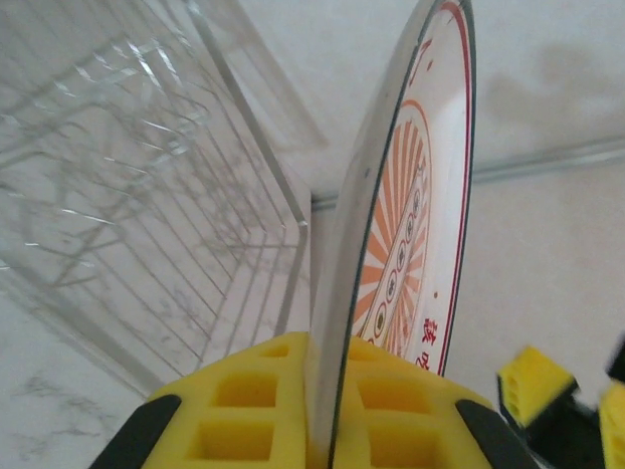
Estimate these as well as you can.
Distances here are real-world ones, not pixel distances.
Between pixel 129,192 and pixel 442,104, the distance is 14.3in.
Looking through the camera, pixel 220,118 is about 24.0in away.
From the lens, pixel 369,150 is about 2.5in away.
